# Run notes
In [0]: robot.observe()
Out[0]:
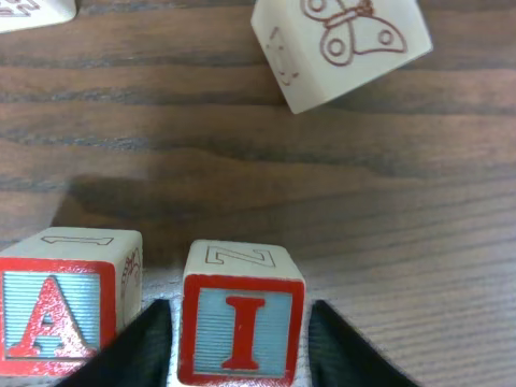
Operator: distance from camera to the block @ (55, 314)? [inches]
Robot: I'd estimate 3 inches.
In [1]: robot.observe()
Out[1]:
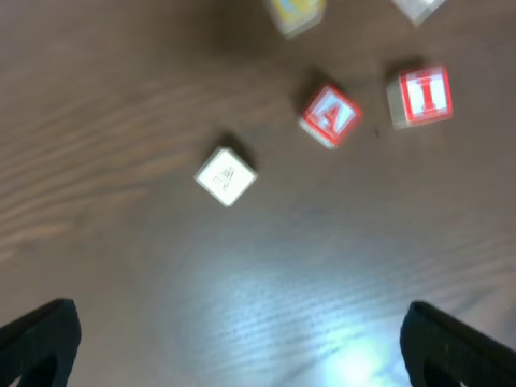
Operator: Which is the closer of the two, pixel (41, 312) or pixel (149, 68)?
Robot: The nearer one is pixel (41, 312).
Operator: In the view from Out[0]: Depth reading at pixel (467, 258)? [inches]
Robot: Roughly 5 inches from the viewpoint.
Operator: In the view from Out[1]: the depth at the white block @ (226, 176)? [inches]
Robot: Looks like 10 inches.
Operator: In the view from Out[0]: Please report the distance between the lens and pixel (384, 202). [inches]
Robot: The camera is 5 inches from pixel (384, 202).
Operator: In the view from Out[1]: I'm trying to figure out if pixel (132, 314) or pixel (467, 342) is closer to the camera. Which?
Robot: Pixel (467, 342).
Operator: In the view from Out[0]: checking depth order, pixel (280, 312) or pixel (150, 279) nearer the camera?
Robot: Closer: pixel (280, 312)
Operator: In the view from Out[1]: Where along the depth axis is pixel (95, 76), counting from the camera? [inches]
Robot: That's 11 inches.
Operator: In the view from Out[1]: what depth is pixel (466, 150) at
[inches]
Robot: 10 inches or so.
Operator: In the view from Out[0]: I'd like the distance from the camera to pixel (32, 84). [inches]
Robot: Maybe 4 inches.
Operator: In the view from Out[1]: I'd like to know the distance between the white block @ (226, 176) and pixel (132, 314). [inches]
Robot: That's roughly 6 inches.
